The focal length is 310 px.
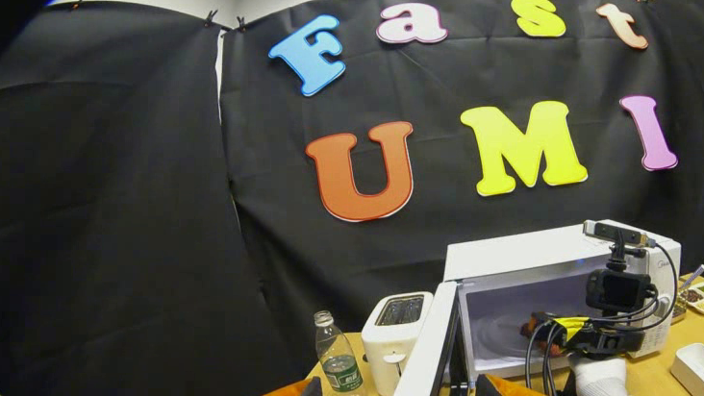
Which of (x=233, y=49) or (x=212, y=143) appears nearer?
(x=212, y=143)

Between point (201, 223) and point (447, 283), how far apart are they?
651 mm

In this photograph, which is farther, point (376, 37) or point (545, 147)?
point (376, 37)

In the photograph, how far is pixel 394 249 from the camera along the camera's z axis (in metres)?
0.802

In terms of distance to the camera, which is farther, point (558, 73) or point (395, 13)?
point (395, 13)

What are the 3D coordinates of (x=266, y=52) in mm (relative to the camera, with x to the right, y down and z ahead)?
(-313, -580, 933)

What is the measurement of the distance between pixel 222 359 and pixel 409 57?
110.7 centimetres

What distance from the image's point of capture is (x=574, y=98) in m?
0.718

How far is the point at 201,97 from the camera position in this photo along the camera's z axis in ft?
2.691

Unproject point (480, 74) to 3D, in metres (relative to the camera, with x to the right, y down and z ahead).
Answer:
(0.356, -0.436, 0.795)

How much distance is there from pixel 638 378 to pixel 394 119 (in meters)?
0.886

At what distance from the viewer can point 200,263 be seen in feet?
2.357

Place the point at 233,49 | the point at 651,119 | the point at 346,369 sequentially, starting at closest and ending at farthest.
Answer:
1. the point at 346,369
2. the point at 651,119
3. the point at 233,49

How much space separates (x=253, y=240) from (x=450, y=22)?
0.983m

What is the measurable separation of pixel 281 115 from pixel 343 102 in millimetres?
193

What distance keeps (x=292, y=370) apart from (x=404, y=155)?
81.3 cm

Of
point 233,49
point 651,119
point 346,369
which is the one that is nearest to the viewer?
point 346,369

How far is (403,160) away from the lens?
0.824 metres

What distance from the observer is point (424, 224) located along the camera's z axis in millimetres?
798

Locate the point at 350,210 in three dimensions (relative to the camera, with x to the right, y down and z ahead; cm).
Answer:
(-0.4, 3.7, 83.7)

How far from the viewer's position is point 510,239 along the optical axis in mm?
554

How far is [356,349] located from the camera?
0.650 metres

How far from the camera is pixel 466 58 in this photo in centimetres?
80.4
